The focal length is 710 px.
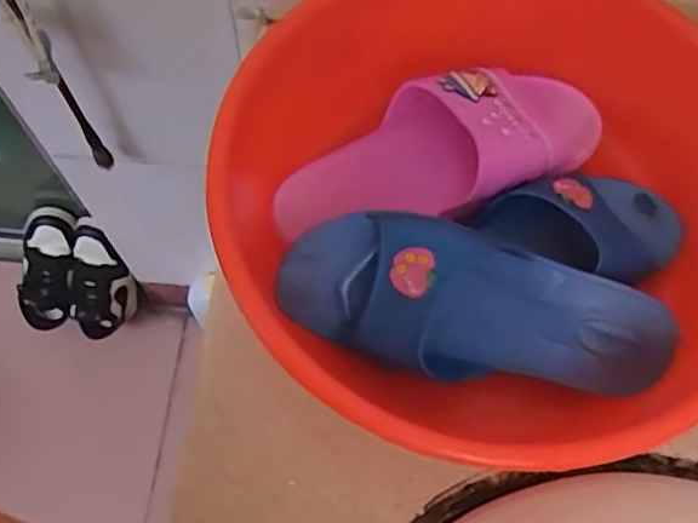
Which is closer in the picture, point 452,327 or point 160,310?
point 452,327

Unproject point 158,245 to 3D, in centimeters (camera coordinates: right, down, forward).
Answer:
(-28.5, -2.5, 107.5)

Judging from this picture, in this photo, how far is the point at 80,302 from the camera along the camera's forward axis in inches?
46.53

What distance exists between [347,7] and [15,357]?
101.4 centimetres

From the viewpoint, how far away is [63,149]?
0.83m

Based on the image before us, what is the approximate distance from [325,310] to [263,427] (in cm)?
8.7

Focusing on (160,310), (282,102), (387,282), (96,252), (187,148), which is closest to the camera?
(387,282)

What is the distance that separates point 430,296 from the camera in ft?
1.26

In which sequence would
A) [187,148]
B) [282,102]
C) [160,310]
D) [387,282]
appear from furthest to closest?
[160,310] > [187,148] > [282,102] > [387,282]

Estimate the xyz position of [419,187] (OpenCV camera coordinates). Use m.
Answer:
(0.048, -0.050, 0.478)

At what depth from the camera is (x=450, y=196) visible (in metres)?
0.47

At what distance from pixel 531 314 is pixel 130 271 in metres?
0.89

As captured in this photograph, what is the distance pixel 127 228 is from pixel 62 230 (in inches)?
6.38

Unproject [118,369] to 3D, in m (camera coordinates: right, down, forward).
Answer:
(-0.398, 0.187, 1.243)

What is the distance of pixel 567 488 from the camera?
1.382ft

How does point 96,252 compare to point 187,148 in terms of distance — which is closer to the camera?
point 187,148

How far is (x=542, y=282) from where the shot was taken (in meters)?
0.41

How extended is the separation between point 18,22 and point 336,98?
0.948ft

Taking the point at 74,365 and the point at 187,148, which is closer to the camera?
the point at 187,148

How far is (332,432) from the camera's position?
0.45 metres

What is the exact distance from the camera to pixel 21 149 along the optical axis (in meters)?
1.13

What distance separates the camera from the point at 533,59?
1.674 ft

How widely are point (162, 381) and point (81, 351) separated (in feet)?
0.49
